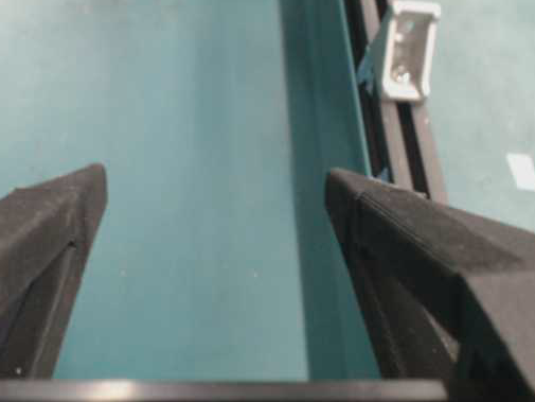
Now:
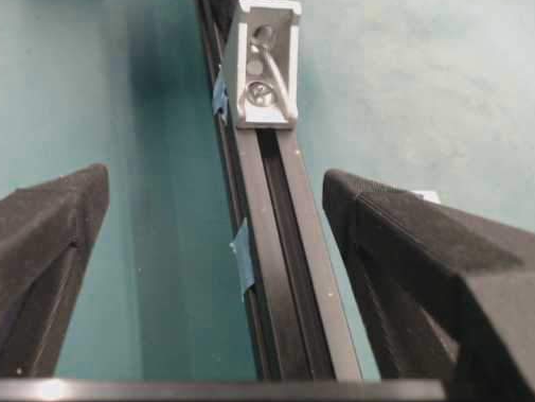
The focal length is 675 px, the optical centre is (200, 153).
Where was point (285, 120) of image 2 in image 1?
[418, 95]
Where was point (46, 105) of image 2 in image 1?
[222, 68]
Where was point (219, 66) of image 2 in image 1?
[367, 47]
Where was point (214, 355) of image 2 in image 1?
hidden
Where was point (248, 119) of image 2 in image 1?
[390, 94]
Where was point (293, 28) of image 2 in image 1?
[432, 25]
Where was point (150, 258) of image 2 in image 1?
[305, 192]
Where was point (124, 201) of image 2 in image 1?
[284, 148]
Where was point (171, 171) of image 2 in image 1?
[319, 127]
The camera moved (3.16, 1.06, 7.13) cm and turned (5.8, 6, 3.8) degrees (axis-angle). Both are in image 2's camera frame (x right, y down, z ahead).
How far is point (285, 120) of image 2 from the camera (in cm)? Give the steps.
In image 1: (418, 95)
Lens distortion: small
Without the rotation = (418, 95) rotated by (-5.8, -6, -3.8) degrees = (340, 153)
Parallax in x = 340 - 285 = 55 px
Pixels from centre = 340 - 200 = 140 px
Depth = (focal length × move right - pixels from centre × move ahead) / parallax = (675 × 3.16 - 140 × 7.13) / 55 = (2133 - 998.2) / 55 = 1134.8 / 55 = 20.6 cm
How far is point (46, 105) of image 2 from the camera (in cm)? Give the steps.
In image 1: (222, 68)
Lens distortion: small
Without the rotation = (222, 68) rotated by (-5.8, -6, -3.8) degrees = (148, 138)
Parallax in x = 148 - 46 = 102 px
Pixels from centre = 148 - 200 = -52 px
Depth = (focal length × move right - pixels from centre × move ahead) / parallax = (675 × 3.16 - (-52) × 7.13) / 102 = (2133 - (-370.76)) / 102 = 2503.76 / 102 = 24.5 cm
